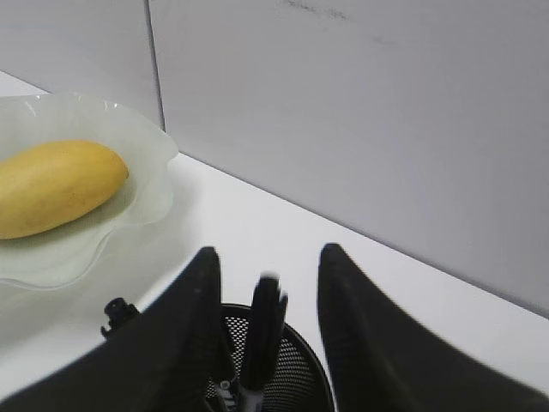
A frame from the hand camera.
According to the wrist camera, the pen holder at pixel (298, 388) sits relative to the claw's center line at 6.8 centimeters down.
Depth-wise, along the approach, the pen holder lies in front of the fingers by 2.1 centimeters.
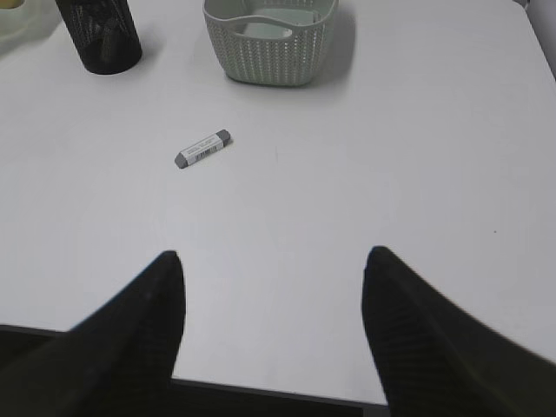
According to the wrist camera, the basket at pixel (271, 43) sits relative to the claw's center line at 2.9 centimeters up.
Depth-wise, along the approach, the basket at pixel (271, 43) lies in front of the fingers by 39.0 centimeters.
